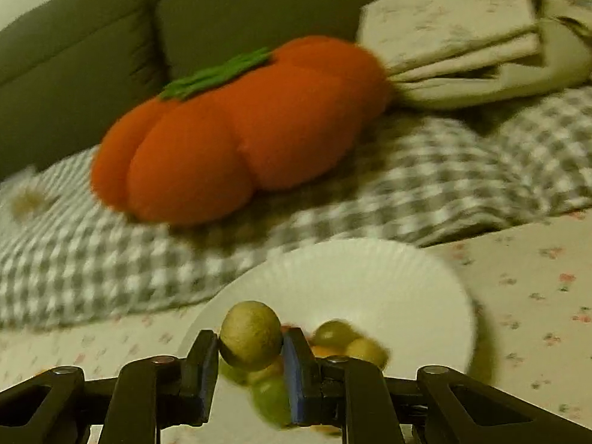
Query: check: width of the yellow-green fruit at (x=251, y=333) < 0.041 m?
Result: Yes
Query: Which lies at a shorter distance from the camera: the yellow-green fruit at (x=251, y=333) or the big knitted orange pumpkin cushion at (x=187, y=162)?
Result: yellow-green fruit
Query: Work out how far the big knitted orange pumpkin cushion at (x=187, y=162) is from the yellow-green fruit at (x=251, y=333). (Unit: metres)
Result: 0.294
